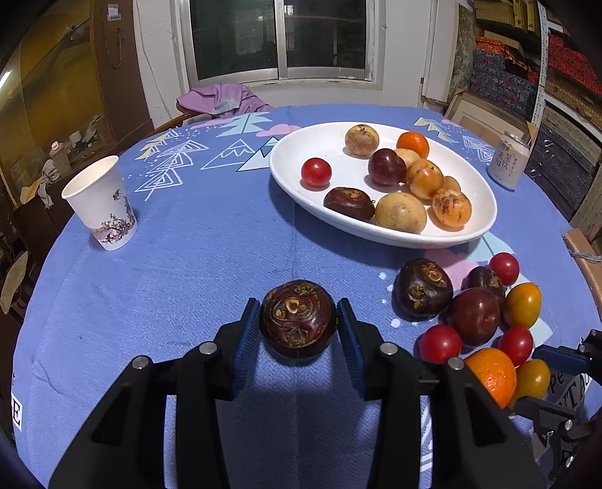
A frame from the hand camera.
What's the z-distance of the white paper cup near (102,205) from the camera? Answer in a sentence. Answer: The camera depth at the white paper cup near (102,205) is 15.6 cm.
how far is it the white paper cup near (102,205) to the spot at pixel (490,253)
Answer in a sentence. Answer: The white paper cup near (102,205) and the spot at pixel (490,253) are 38.1 cm apart.
i need the depth for the spot at pixel (475,155)
Answer in a sentence. Answer: The z-distance from the camera to the spot at pixel (475,155) is 33.5 cm.
Find the distance between the spot at pixel (475,155) and the spot at pixel (250,59). Answer in a sentence. Answer: The direct distance between the spot at pixel (475,155) and the spot at pixel (250,59) works out to 130.1 cm.
How far off is the spot at pixel (337,244) from whoever took this picture? Answer in a sentence. Answer: Along the camera's viewing axis, the spot at pixel (337,244) is 18.6 cm out.
What distance separates the spot at pixel (490,253) from the camera? Answer in a sentence. Answer: The distance from the camera to the spot at pixel (490,253) comes out to 17.3 cm.
The spot at pixel (290,173) is how far from the camera? Answer in a sentence. Answer: Relative to the camera, the spot at pixel (290,173) sits at a depth of 22.9 cm.
How far away from the viewer does the spot at pixel (417,191) sit? Answer in a sentence. Answer: In this image, the depth of the spot at pixel (417,191) is roughly 20.1 cm.
